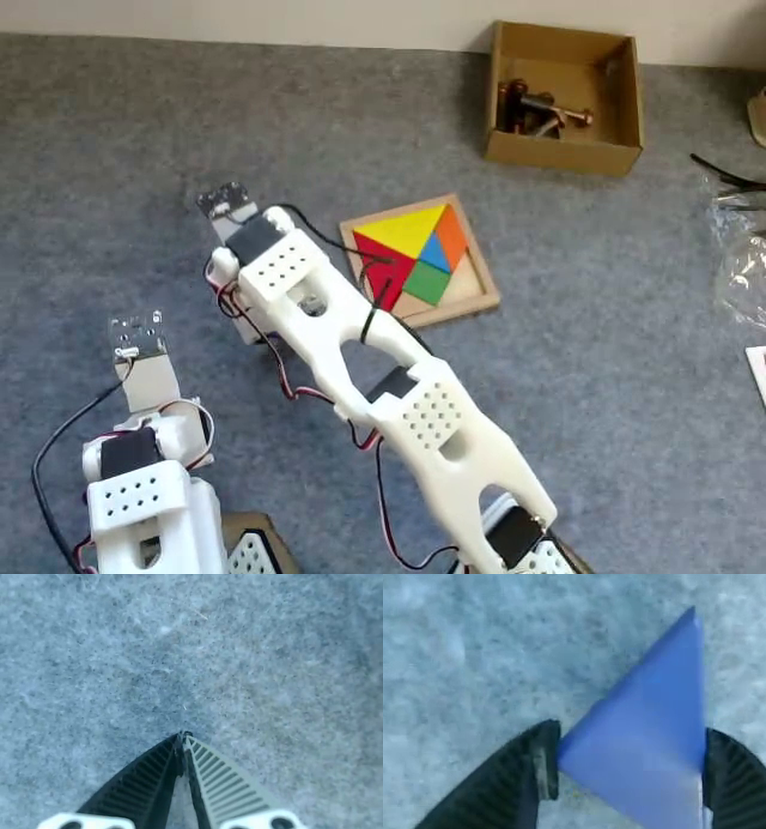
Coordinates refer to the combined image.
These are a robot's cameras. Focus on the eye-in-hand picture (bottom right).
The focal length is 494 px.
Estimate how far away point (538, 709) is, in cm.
13.1
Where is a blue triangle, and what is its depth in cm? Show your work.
Pixel: (646, 730)
Edges: (563, 737), (704, 735)
Span in pixels = √((704 − 563)² + (737 − 735)²) = 141 px
Physical span ≈ 3.3 cm
Distance = focal length × physical span ÷ span in pixels = 494 × 3.3 ÷ 141 = 11.6 cm
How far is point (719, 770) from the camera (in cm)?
10.7
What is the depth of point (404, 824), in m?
0.148
